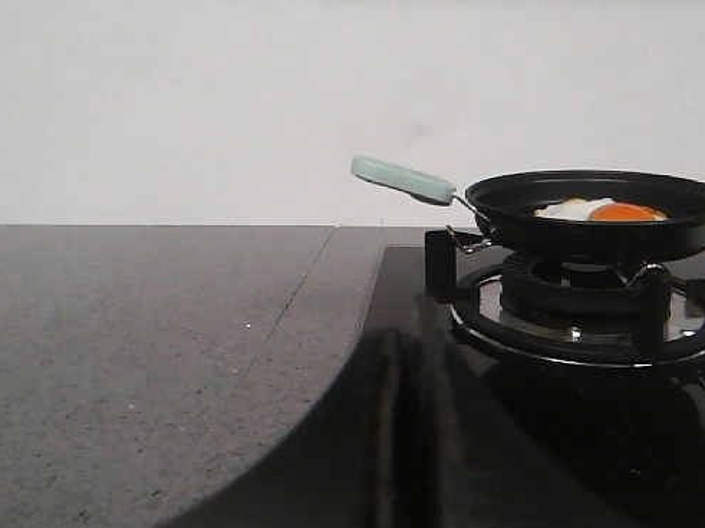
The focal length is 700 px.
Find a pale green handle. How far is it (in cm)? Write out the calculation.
Pixel: (437, 192)
Edges: (351, 163), (452, 196)
Span in pixels = sqrt((452 - 351)^2 + (196 - 163)^2) = 106 px
Actual span ≈ 6.3 cm
Distance = focal length * actual span / span in pixels = 700 * 6.3 / 106 = 41.6 cm
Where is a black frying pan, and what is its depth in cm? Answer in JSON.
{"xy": [527, 190], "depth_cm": 52.6}
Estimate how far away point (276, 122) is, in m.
0.74
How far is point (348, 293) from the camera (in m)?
0.55
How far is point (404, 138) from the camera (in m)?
0.74
